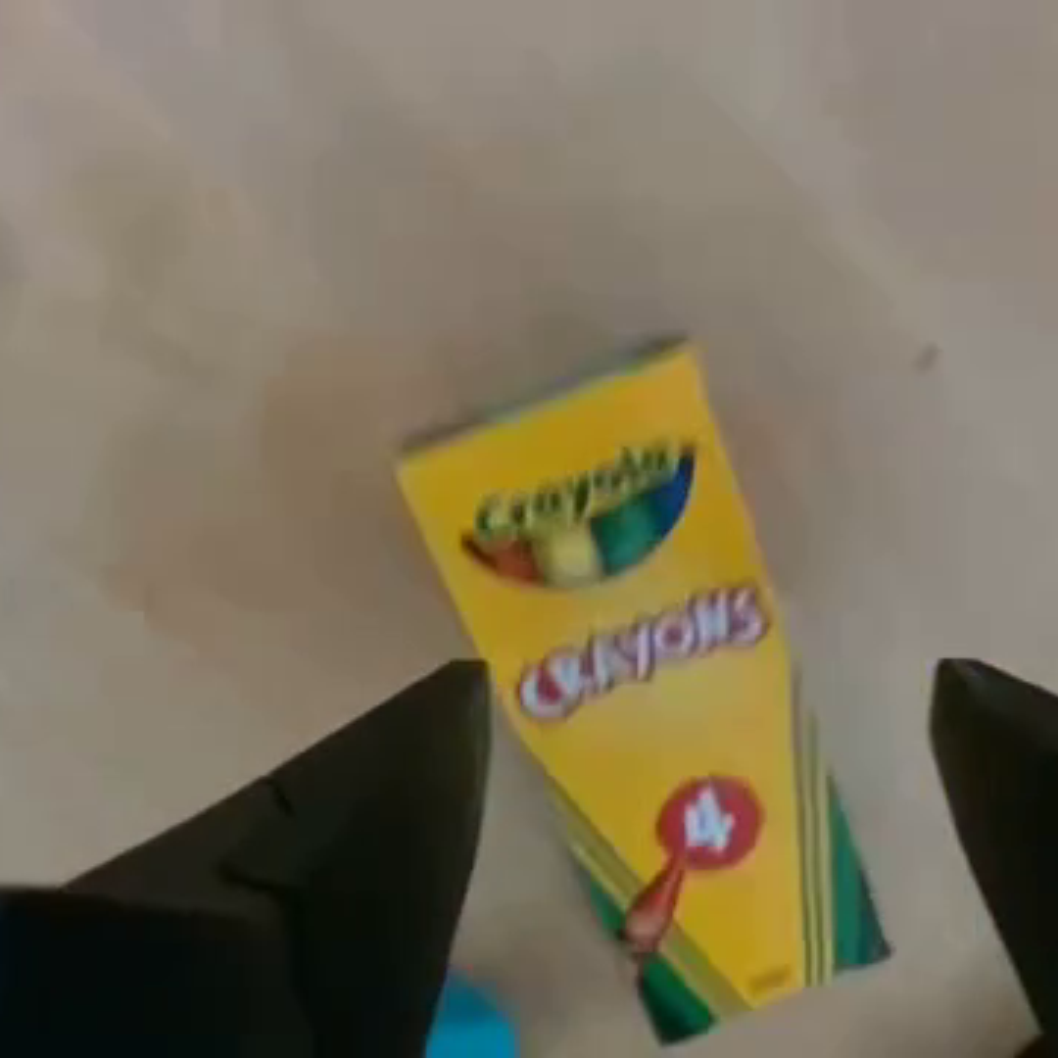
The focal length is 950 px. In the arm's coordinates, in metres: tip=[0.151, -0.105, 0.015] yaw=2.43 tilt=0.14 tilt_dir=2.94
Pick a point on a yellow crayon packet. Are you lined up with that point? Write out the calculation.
Yellow crayon packet: pixel (645, 692)
Spot straight below the gripper: (683, 634)
Offset right in the picture ≈ -0.005 m
Offset up in the picture ≈ -0.008 m
Picture right, in the arm's axes = (cos(yaw), sin(yaw)) = (cos(2.43), sin(2.43)) = (-0.757, 0.653)
Picture up, in the arm's axes = (-sin(yaw), cos(yaw)) = (-0.653, -0.757)
Move = offset right · picture right + offset up · picture up = -0.005 · (-0.757, 0.653) + (-0.008) · (-0.653, -0.757) = (0.009, 0.003) m
Goal = tip + move = (0.151, -0.105) + (0.009, 0.003) = (0.160, -0.102) m
Distance to move = √(0.009² + 0.003²) = 0.009 m
Lined up (within 0.02 m)? 0.009 < 0.02, so yes
